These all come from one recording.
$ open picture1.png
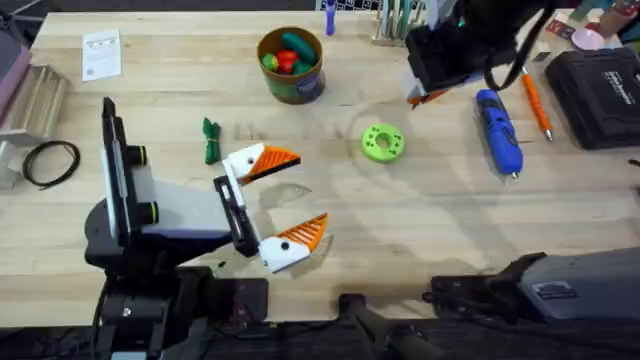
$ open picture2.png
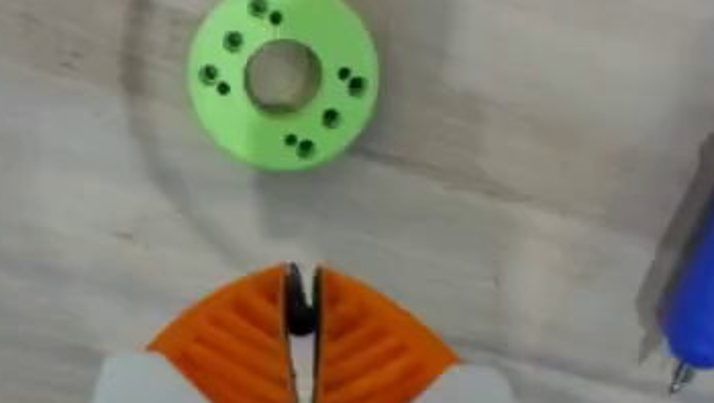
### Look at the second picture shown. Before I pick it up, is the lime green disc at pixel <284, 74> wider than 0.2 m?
No

